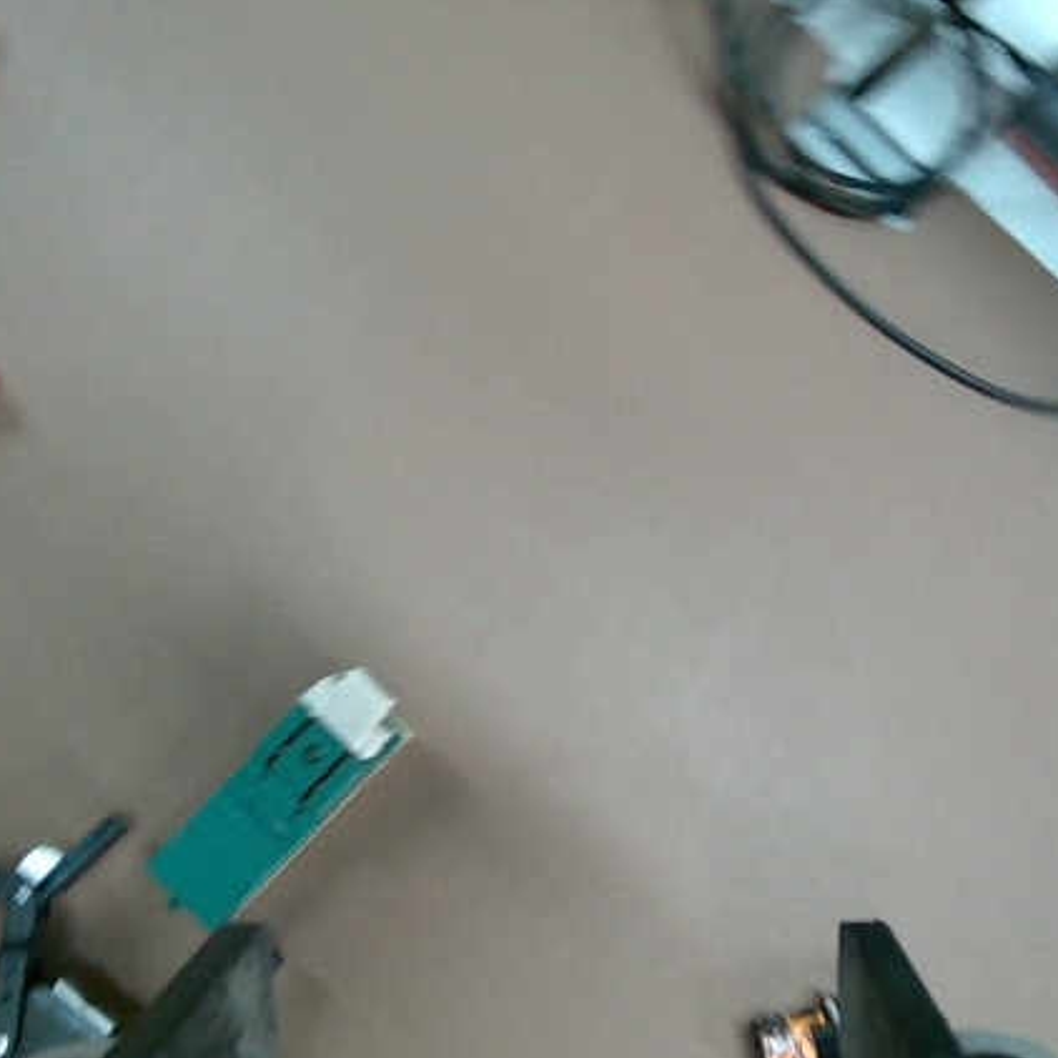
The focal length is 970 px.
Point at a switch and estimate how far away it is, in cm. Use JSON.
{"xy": [282, 793], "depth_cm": 42.3}
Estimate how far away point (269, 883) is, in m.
0.46
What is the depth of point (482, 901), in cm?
46.1
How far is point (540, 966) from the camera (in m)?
0.46
